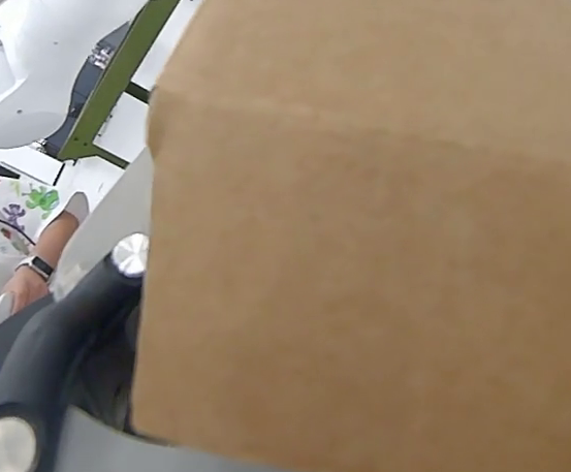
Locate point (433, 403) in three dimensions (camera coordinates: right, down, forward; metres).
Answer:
(0.017, 0.019, 0.067)

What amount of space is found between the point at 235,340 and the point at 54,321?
33 millimetres

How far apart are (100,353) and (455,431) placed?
50 millimetres

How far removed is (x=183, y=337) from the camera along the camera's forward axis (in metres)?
0.06

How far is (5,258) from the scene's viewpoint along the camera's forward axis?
2.749 ft

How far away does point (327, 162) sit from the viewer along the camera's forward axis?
0.212 feet

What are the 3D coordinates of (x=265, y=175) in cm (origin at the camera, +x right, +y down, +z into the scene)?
(-0.2, -0.8, 6.4)

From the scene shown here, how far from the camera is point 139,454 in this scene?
0.07 metres

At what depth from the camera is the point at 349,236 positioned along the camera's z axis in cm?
6.5

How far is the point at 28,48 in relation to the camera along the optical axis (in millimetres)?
403

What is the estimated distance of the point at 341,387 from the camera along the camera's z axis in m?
0.07

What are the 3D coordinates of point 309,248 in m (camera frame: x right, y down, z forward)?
(0.003, 0.001, 0.065)

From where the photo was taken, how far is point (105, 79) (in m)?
0.96

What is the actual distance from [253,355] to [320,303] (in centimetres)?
1.0

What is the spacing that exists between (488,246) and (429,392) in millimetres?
19

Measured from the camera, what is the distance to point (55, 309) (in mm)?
81

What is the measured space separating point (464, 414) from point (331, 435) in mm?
16

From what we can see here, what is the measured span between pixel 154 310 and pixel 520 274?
0.04 m
